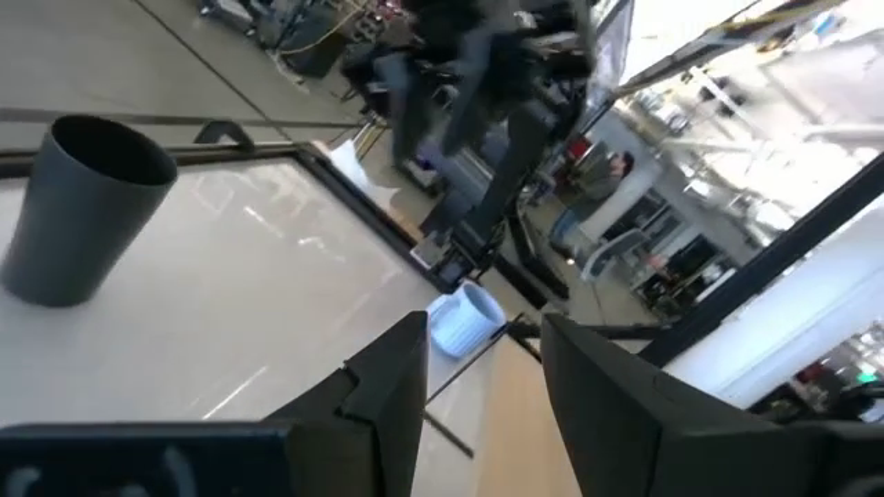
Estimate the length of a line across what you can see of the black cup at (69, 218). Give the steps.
Real span ≈ 14.9 cm
Endpoints: (17, 297), (130, 128)
Span in pixels = √((130 - 17)² + (297 - 128)²) = 203 px
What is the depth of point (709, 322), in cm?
69.3
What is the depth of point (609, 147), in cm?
441.0
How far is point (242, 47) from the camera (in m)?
3.62
